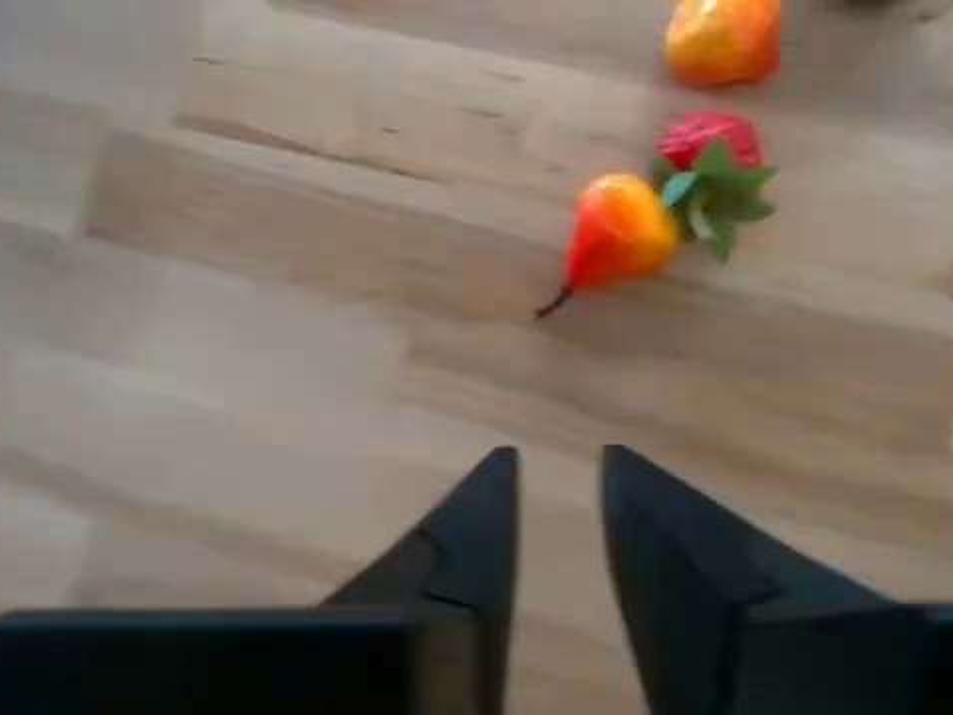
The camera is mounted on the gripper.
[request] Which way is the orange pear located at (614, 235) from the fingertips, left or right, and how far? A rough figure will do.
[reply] 2 centimeters right.
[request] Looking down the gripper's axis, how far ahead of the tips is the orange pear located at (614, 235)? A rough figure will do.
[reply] Roughly 8 centimeters.
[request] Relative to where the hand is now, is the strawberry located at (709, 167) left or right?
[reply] Right.
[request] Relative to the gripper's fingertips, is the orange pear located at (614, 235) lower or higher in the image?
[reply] Higher.
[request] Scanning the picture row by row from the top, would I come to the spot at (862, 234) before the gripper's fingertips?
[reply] Yes.
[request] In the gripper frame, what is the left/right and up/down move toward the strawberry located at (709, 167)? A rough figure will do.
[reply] 4 centimeters right; 4 centimeters up.
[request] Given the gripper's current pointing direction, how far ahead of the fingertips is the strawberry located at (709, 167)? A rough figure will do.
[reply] Roughly 8 centimeters.
